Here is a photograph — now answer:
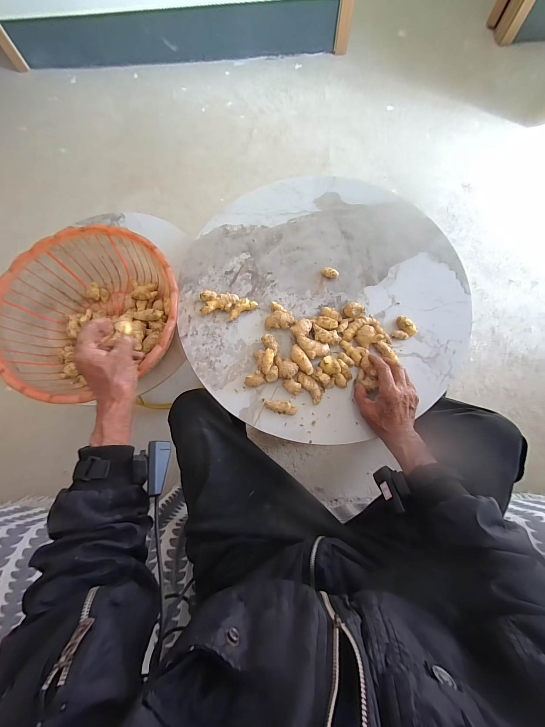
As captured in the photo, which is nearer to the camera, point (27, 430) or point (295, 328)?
point (295, 328)

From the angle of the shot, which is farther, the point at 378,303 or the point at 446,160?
the point at 446,160

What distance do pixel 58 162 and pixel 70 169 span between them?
0.245 ft

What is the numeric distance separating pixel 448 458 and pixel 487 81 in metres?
1.972

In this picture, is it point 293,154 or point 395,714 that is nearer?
point 395,714

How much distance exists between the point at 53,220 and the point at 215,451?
4.153 ft

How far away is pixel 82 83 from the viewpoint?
1381mm

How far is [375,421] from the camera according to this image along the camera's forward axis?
18.13 inches

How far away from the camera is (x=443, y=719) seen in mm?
186

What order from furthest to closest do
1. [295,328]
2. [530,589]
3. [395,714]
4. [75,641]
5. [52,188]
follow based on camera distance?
[52,188]
[295,328]
[530,589]
[75,641]
[395,714]

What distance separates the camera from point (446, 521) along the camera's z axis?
1.100 feet

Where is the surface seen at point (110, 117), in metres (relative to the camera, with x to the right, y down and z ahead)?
(-0.764, -1.162, 1.316)

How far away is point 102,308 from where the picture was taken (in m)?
0.642

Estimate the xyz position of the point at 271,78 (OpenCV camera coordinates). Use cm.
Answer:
(-0.3, -139.2, 136.2)

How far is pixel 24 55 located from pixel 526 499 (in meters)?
2.653

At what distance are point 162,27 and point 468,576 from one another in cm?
226.7

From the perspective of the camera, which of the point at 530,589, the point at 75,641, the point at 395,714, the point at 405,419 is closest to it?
the point at 395,714

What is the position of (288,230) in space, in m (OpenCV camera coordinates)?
(0.035, -0.286, 0.601)

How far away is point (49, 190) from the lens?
47.39 inches

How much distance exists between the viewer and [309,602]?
0.262 m

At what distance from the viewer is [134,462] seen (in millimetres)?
357

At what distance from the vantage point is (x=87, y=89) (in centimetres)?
136.7

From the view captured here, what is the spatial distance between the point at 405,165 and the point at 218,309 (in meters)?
1.226
